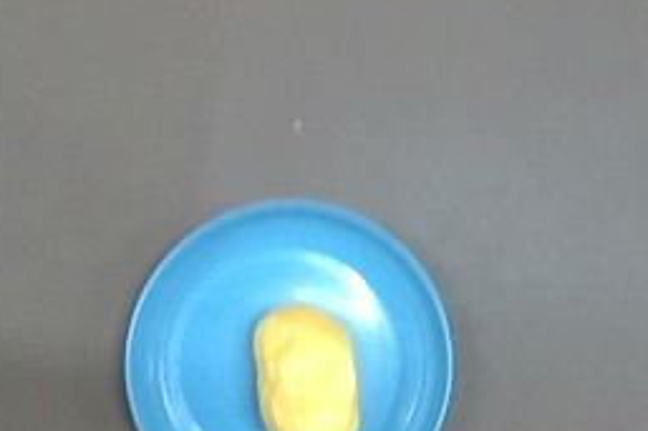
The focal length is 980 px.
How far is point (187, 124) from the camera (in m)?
0.605
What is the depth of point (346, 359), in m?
0.570
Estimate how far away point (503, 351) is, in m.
0.611
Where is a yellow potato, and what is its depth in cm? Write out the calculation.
Position in the image: (303, 349)
Opposite edges: (257, 387), (355, 377)
Size in pixels = √((355 - 257)² + (387 - 377)²) = 99 px
True size ≈ 5.7 cm
Depth = focal length · true size / size in pixels = 980 · 5.7 / 99 = 56.4 cm
